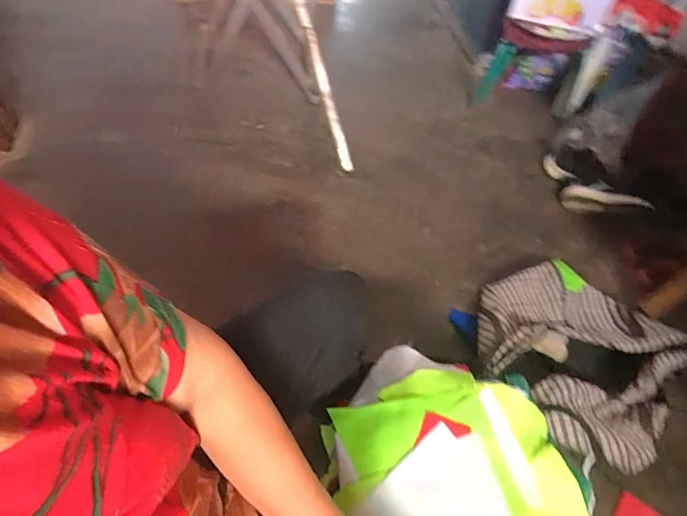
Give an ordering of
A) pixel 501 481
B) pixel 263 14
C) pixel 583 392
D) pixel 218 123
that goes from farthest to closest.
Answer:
1. pixel 263 14
2. pixel 218 123
3. pixel 583 392
4. pixel 501 481

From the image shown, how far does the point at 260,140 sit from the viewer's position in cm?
139.5

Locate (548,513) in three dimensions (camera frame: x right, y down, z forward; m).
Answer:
(0.256, 0.319, 0.500)

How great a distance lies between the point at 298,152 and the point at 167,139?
1.376 feet

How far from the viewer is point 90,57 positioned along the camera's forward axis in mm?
1741

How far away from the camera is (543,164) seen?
4.484 feet

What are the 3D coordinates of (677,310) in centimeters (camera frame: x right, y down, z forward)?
(77.2, 12.3, 93.5)

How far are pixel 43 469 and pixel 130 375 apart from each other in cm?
8.8

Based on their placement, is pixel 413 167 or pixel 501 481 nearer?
pixel 501 481

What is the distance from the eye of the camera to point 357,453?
22.13 inches

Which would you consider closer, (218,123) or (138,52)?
(218,123)

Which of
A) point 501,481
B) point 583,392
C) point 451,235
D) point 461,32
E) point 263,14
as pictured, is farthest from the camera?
point 461,32

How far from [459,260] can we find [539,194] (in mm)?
421

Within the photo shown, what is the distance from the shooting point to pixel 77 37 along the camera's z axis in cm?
169.5

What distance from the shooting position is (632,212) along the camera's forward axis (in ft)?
3.91

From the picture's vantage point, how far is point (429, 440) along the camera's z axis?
1.811 feet

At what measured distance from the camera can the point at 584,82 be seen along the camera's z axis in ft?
4.45

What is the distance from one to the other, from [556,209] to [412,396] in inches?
38.32

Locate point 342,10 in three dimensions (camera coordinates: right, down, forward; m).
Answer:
(-0.001, -0.978, 1.695)

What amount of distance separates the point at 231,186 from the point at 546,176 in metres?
1.02

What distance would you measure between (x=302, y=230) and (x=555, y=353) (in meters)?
0.75

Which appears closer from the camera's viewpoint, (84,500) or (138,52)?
(84,500)

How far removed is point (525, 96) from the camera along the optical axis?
1469 millimetres
